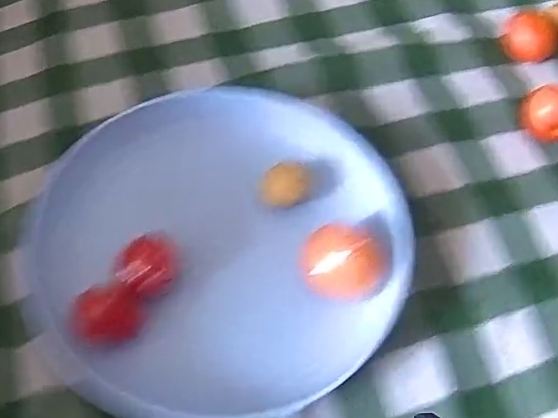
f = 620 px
Which item is narrower across in real life, the plastic-wrapped orange fruit seen at 342,260 or the blue plate seen at 241,346?
plastic-wrapped orange fruit
To get to the plastic-wrapped orange fruit seen at 342,260 in this view, which way must the blue plate seen at 241,346 slide, left or right?
right
On the screen, to get to the blue plate seen at 241,346, which vertical direction does the plastic-wrapped orange fruit seen at 342,260 need to take?
down
